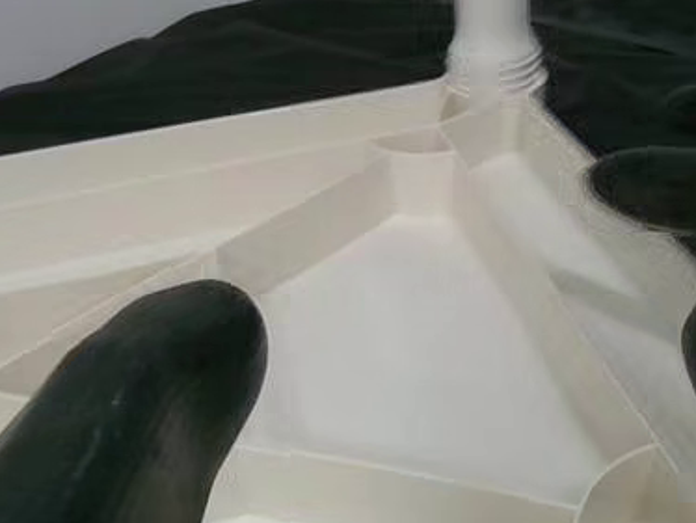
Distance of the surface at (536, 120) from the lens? Seen from the camera, the surface at (536, 120) lies at a depth of 34.3 cm.
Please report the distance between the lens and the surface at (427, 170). From the viewpoint of this photo, the surface at (427, 170) is 32.3 cm away.
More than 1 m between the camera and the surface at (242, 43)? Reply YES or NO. NO
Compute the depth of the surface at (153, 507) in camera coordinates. From the viewpoint of this photo, the surface at (153, 507) is 7.0 cm away.
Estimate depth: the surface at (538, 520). The surface at (538, 520) has a depth from the camera of 17.7 cm.
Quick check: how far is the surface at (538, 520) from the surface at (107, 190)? The real-world distance between the surface at (538, 520) and the surface at (107, 190) is approximately 23.5 cm.
